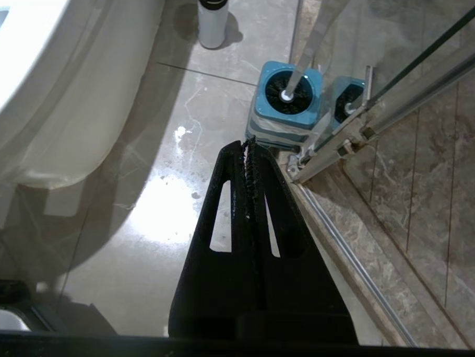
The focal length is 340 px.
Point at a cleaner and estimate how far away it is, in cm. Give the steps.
Location: (213, 12)
Edge pixels: (197, 13), (227, 15)
Size in pixels = √((227 − 197)² + (15 − 13)²) = 30 px
Real size ≈ 5.5 cm
Depth = focal length × real size ÷ size in pixels = 340 × 5.5 ÷ 30 = 62.3 cm
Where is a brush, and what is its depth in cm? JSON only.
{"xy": [292, 87], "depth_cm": 50.3}
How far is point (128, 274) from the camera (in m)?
0.59
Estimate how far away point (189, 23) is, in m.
0.73
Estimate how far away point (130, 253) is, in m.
0.60
